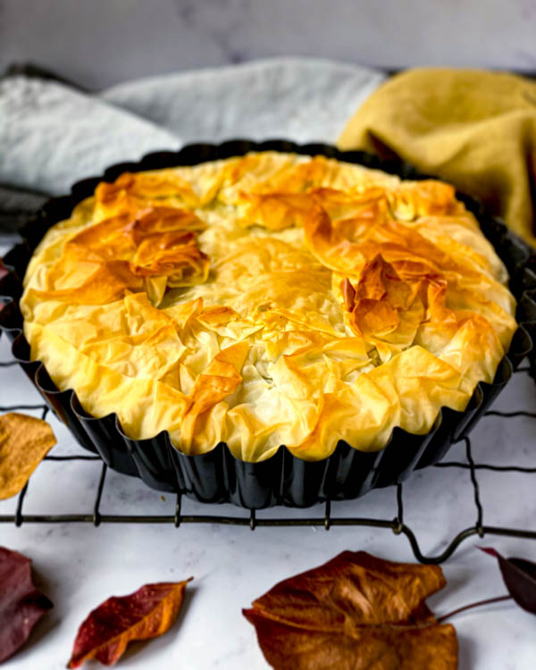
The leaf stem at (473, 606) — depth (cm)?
43.2
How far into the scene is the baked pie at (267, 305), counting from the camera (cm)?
47.2
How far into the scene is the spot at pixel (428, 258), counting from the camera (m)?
0.494
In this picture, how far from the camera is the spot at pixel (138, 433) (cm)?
42.9
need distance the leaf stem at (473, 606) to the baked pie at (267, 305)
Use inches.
5.9
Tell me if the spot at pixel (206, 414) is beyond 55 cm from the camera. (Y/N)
N.
